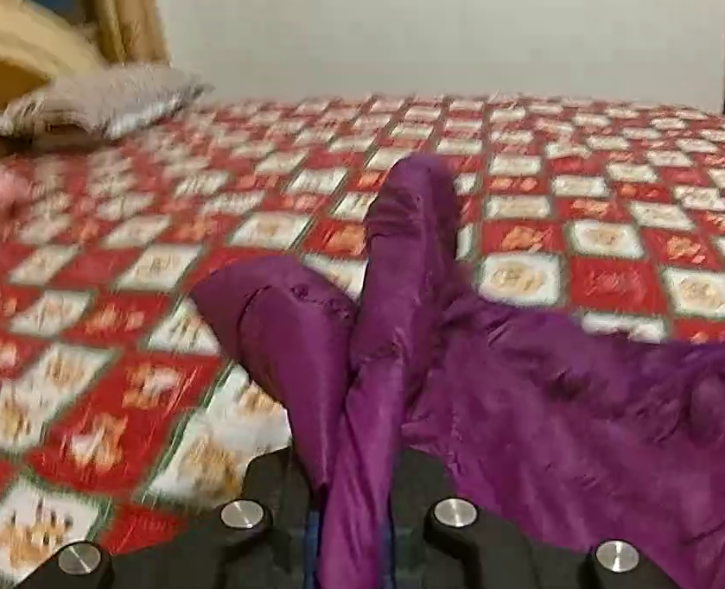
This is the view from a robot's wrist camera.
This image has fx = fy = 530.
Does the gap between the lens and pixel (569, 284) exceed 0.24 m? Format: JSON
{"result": true}
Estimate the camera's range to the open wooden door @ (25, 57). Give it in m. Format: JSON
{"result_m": null}
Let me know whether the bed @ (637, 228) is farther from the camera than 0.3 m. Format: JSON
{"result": true}
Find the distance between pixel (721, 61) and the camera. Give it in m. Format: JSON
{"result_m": 1.797}
